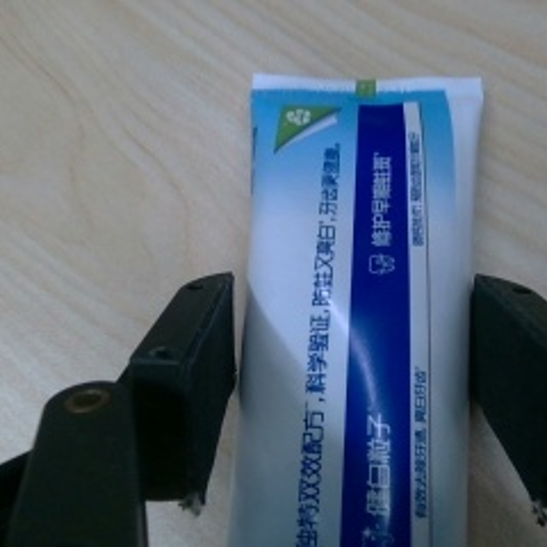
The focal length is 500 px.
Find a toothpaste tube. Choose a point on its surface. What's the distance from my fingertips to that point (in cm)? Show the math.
Where the fingertips would meet: pixel (341, 302), depth ~ 11.2 cm
Toothpaste tube: pixel (352, 447), depth ~ 9.2 cm
Ahead = object depth - fingertip depth = 9.2 - 11.2 = -2.0 cm
Right of the fingertips ~ 0.0 cm
Down from the fingertips ~ 2.6 cm
Straight-line distance = sqrt(ahead**2 + right**2 + down**2) = sqrt((-2.0)**2 + 0.0**2 + 2.6**2) = 3.3 cm
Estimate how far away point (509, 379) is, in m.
0.08
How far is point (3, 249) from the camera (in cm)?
12.6
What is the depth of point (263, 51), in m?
0.14
